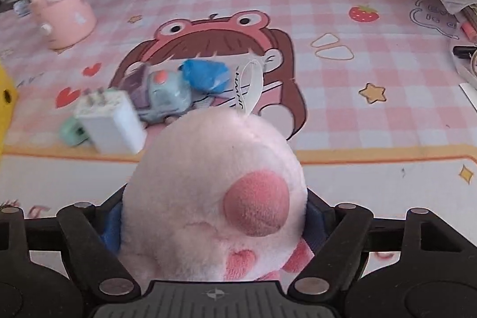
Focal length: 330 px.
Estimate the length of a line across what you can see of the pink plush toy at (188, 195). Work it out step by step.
Physical size ≈ 6.1 cm
Edges: (122, 199), (306, 189)
Size in the image = √((306 - 122)² + (199 - 189)²) = 184 px
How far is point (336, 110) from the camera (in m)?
0.27
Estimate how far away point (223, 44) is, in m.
0.36
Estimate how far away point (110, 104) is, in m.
0.25
